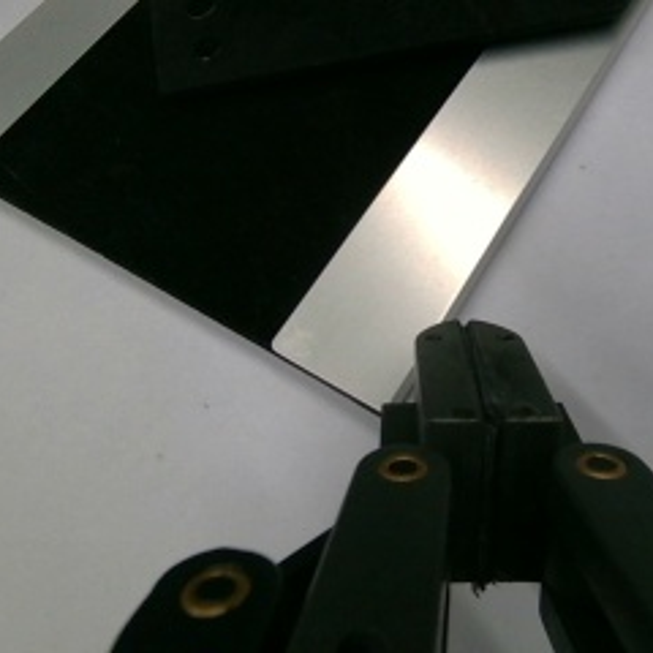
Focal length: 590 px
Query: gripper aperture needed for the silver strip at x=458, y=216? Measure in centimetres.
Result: 3 centimetres
